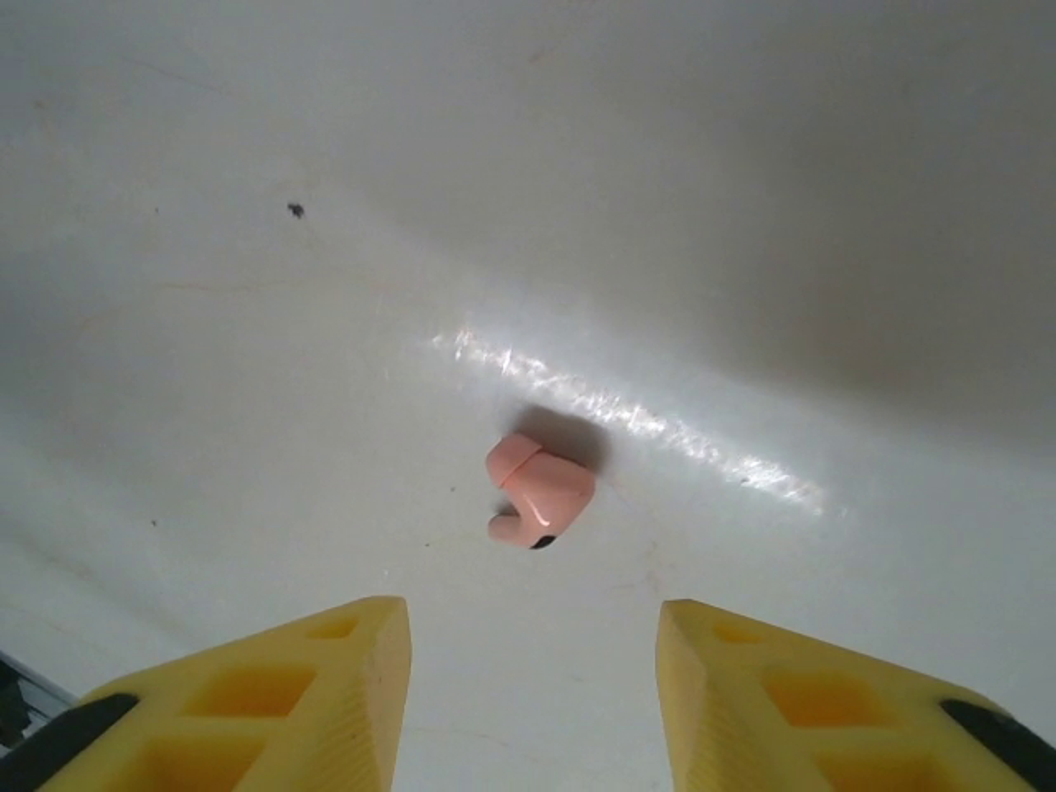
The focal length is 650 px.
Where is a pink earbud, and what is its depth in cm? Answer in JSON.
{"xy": [548, 487], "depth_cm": 12.5}
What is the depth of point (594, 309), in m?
0.12
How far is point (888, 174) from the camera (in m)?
0.09
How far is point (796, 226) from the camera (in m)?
0.10
